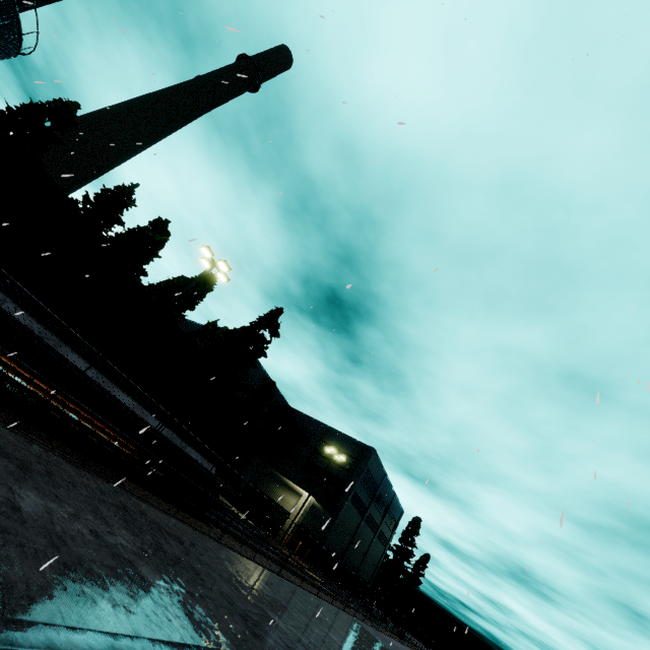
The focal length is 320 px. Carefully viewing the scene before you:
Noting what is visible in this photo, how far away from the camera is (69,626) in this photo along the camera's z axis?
295 centimetres

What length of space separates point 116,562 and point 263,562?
493 inches

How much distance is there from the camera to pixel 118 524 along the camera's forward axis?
19.7 ft

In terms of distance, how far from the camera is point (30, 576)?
10.4 feet

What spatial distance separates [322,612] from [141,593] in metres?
13.2

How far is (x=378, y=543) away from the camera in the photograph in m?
52.7

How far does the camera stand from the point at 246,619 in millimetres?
6469

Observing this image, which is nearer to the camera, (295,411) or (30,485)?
(30,485)

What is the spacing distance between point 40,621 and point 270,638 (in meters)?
5.46

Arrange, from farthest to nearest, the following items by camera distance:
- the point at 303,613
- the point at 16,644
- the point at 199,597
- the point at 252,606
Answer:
1. the point at 303,613
2. the point at 252,606
3. the point at 199,597
4. the point at 16,644

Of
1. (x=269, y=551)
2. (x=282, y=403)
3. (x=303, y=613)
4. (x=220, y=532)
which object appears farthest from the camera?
(x=282, y=403)

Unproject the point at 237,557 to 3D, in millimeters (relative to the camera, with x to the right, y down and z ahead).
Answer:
(-3060, 8083, 11320)

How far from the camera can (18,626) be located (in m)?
2.53

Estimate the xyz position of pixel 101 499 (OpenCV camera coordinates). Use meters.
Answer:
(-4.51, 3.50, 6.54)

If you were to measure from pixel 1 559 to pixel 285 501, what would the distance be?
116ft

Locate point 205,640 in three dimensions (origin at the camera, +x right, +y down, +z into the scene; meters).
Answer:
(-1.66, 4.39, 4.53)

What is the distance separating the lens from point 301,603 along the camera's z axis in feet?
40.2

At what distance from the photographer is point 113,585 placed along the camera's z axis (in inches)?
160

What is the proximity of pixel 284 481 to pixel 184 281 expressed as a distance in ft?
78.9

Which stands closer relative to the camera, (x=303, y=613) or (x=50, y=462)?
(x=50, y=462)

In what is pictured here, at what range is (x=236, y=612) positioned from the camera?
20.9 ft

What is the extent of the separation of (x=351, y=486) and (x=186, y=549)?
37.1 m

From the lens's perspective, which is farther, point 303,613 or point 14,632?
point 303,613
